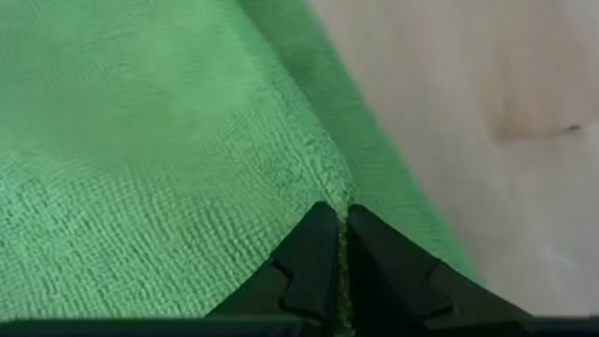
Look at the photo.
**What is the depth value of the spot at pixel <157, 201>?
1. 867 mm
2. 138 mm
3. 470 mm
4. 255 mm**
2. 138 mm

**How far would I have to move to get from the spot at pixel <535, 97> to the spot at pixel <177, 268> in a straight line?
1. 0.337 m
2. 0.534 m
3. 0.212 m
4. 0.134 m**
4. 0.134 m

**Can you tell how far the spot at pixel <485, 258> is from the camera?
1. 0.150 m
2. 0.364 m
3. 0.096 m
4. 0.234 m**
1. 0.150 m

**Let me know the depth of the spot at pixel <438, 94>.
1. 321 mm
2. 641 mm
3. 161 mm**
3. 161 mm

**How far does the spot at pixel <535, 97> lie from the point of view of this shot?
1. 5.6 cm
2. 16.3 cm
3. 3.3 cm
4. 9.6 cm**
2. 16.3 cm

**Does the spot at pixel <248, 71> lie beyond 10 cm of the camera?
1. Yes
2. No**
1. Yes

